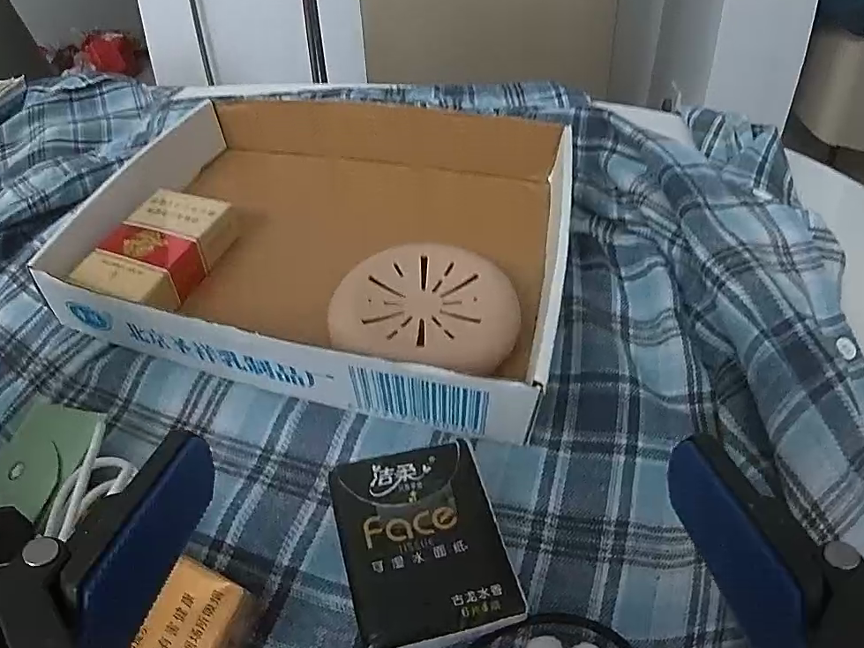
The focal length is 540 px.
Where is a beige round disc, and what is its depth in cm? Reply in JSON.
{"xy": [440, 305], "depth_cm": 22.8}
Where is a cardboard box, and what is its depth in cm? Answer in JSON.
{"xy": [323, 185], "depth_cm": 32.2}
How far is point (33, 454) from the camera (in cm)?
16.7
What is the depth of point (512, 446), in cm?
19.7
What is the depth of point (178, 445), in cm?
9.3
